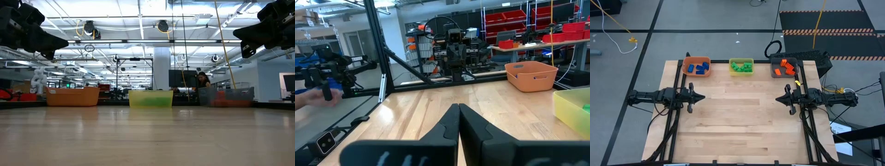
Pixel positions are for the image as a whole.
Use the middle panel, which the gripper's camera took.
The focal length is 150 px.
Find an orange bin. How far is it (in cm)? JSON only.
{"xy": [531, 76], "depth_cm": 53.2}
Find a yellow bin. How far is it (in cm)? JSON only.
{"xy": [572, 108], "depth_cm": 32.8}
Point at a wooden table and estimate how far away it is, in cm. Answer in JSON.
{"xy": [420, 110], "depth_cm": 54.3}
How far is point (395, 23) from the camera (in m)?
4.843
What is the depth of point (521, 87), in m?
0.568
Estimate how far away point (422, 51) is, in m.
3.123
